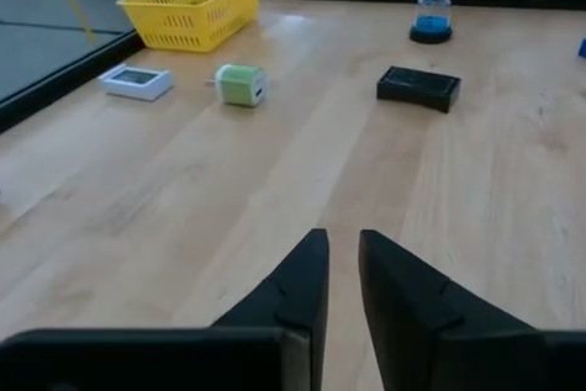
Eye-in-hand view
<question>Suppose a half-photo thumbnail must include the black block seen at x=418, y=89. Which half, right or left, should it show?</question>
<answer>right</answer>
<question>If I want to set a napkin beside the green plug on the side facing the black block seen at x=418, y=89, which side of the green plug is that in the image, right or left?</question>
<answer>right</answer>
